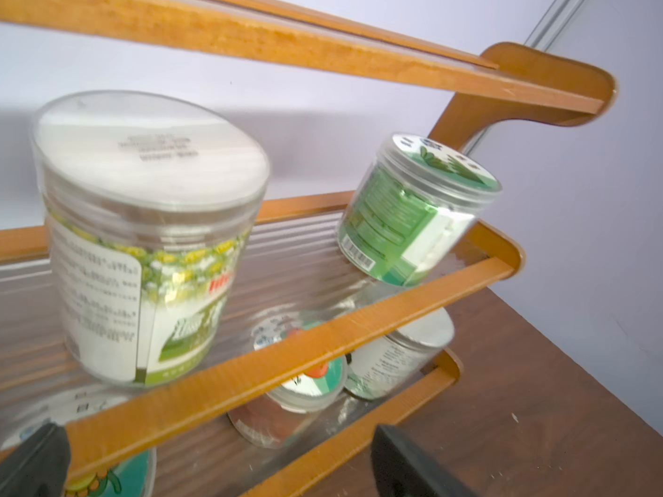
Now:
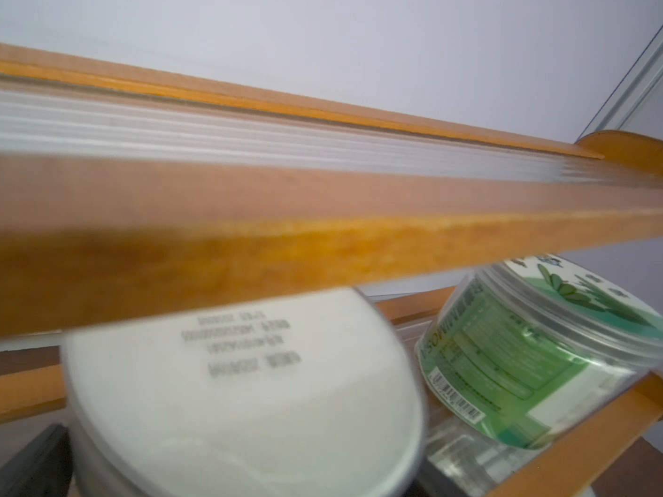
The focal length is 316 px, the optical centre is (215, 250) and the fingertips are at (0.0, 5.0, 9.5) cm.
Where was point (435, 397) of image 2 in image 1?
[345, 257]
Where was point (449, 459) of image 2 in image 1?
[352, 299]
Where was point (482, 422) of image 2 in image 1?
[374, 268]
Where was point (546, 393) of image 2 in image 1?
[412, 238]
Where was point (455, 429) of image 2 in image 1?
[363, 283]
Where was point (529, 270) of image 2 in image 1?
[412, 148]
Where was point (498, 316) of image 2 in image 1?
[387, 184]
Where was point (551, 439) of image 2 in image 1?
[419, 278]
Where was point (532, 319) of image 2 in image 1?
[405, 181]
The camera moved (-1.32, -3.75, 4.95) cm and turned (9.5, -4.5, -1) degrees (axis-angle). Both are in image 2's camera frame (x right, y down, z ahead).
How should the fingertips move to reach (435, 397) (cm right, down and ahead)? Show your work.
Match in image 1: (345, 257)
Lens distortion: small, but non-square pixels can throw off triangulation
Depth by eye ≈ 20.4 cm
Right of the camera ≈ 14.2 cm
Down from the camera ≈ 8.8 cm
Offset = (right, down, depth) - fingertips = (14.2, 8.8, 20.4) - (0.0, 5.0, 9.5) = (14.2, 3.8, 10.9) cm
Between the fingers? no
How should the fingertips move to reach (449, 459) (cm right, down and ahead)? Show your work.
Match in image 1: (352, 299)
Lens distortion: small, but non-square pixels can throw off triangulation
Depth by eye ≈ 16.9 cm
Right of the camera ≈ 12.6 cm
Down from the camera ≈ 10.4 cm
Offset = (right, down, depth) - fingertips = (12.6, 10.4, 16.9) - (0.0, 5.0, 9.5) = (12.6, 5.4, 7.4) cm
Between the fingers? no
